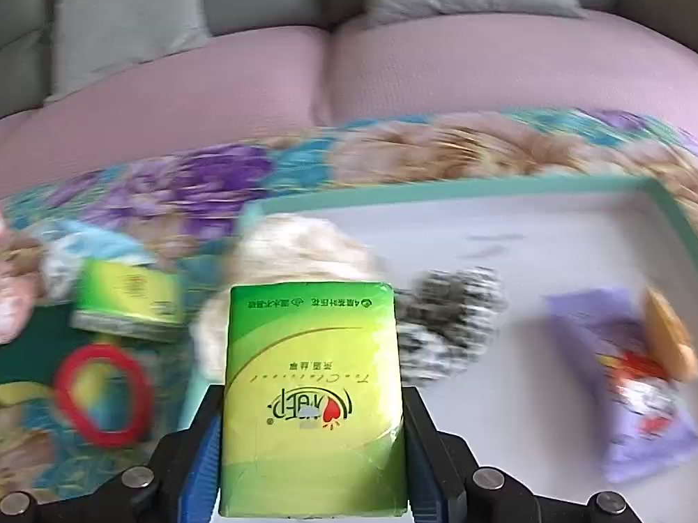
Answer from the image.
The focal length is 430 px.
Suppose the frame gets spun around a half turn. Would the green tissue pack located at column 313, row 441 then be to the left or right of the purple packet located at column 650, row 429?
[1] right
[2] left
1
If this photo were mirrored horizontally, which would appear on the left, the purple packet located at column 650, row 429 or the green tissue pack?
[1] the green tissue pack
[2] the purple packet
2
